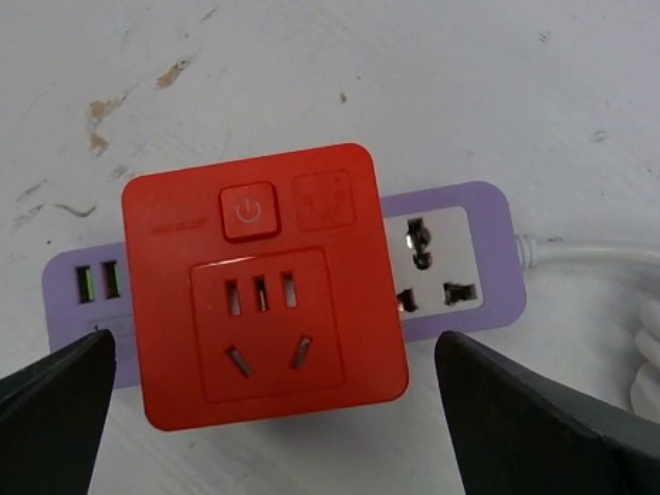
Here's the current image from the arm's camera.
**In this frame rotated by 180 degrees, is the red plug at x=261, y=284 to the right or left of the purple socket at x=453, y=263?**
Right

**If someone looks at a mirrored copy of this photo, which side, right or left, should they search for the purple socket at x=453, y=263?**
Left

